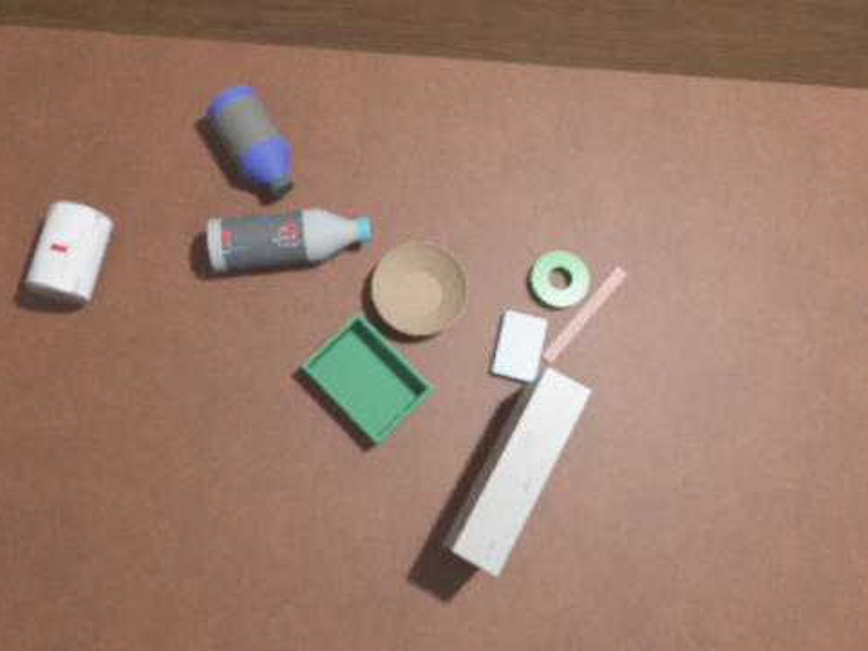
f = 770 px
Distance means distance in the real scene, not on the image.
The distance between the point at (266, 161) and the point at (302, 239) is 11cm.
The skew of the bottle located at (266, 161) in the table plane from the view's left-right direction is 58 deg.
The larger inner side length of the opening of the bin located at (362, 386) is 12cm.
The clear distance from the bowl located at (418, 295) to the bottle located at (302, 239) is 3cm.
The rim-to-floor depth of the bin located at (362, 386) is 3cm.
